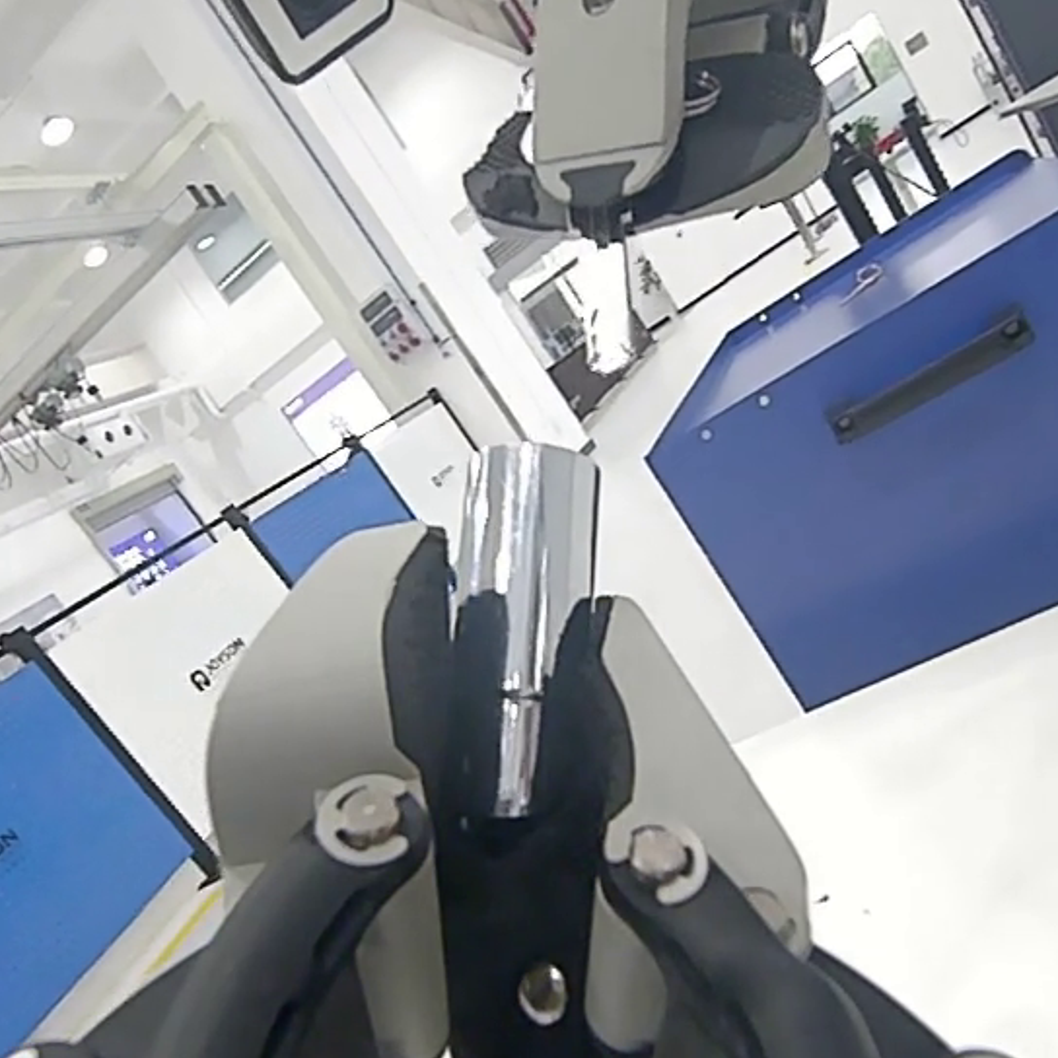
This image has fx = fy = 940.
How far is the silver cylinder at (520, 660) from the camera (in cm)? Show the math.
Physical size ~ 5.0 cm
Opposite edges: (509, 818), (535, 445)
Size in the image = sqrt((535 - 509)**2 + (818 - 445)**2) = 374 px
Depth = focal length * physical size / size in the image = 940 * 5.0 / 374 = 12.6 cm
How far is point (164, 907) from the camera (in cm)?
355.4
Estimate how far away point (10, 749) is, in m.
3.443
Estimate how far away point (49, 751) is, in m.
3.526
